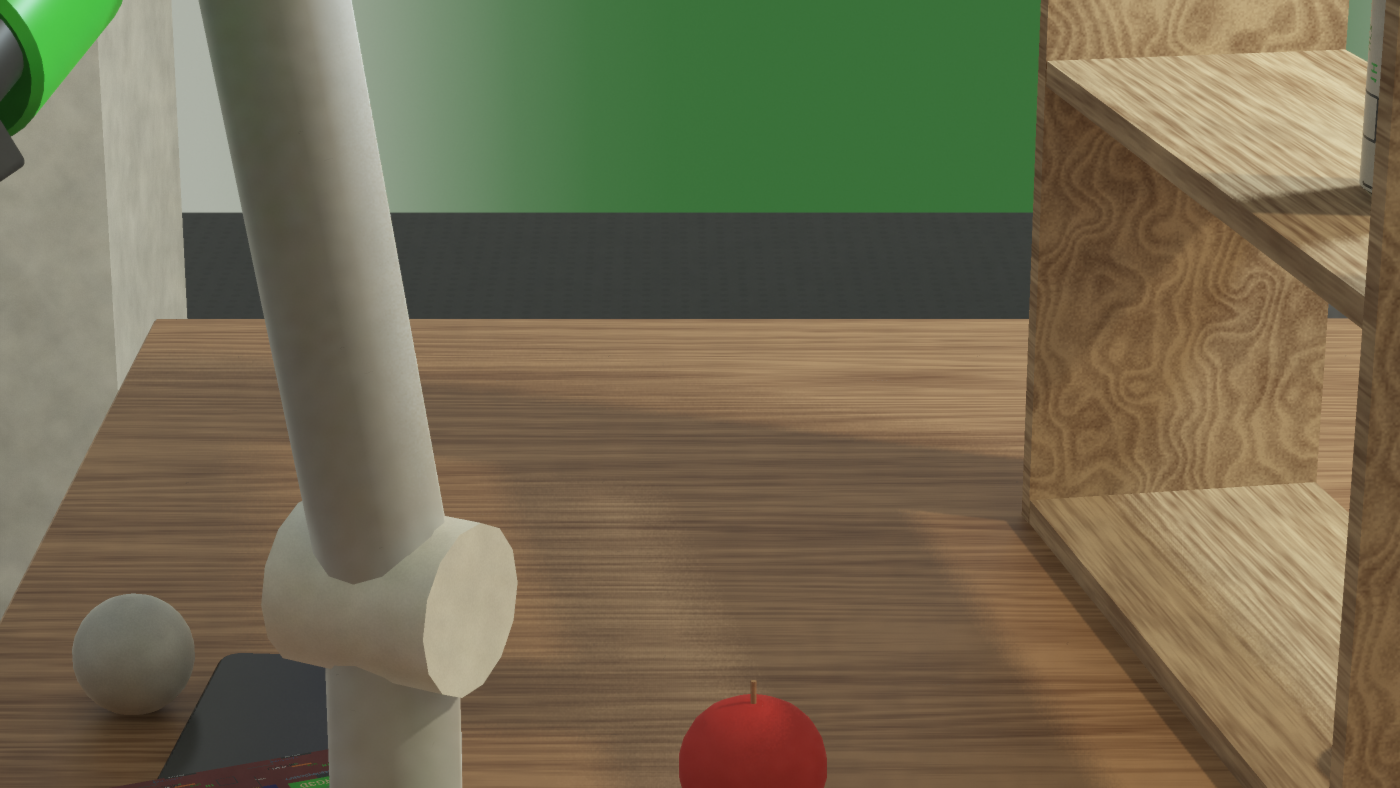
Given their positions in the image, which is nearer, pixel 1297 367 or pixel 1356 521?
pixel 1356 521

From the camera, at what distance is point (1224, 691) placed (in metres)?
1.49

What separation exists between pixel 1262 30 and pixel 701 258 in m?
4.01

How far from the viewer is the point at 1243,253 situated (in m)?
1.71

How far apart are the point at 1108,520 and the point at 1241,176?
0.32 meters

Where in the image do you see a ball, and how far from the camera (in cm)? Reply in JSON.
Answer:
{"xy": [133, 654], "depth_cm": 146.1}

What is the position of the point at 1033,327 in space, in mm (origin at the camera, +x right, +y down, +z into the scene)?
(179, -36, 1707)

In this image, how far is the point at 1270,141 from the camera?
1492 millimetres

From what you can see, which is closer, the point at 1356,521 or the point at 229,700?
the point at 1356,521

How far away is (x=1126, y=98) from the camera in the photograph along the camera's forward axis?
5.169 ft

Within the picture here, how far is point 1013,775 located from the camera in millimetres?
1433

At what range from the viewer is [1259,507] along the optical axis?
1.72m

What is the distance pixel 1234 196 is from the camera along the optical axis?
1.40 m

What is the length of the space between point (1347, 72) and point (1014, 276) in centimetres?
394.4

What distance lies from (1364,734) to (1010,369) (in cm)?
72.2

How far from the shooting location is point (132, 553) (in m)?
1.69

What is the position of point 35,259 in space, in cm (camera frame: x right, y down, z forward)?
(-53.7, -10.9, 256.9)
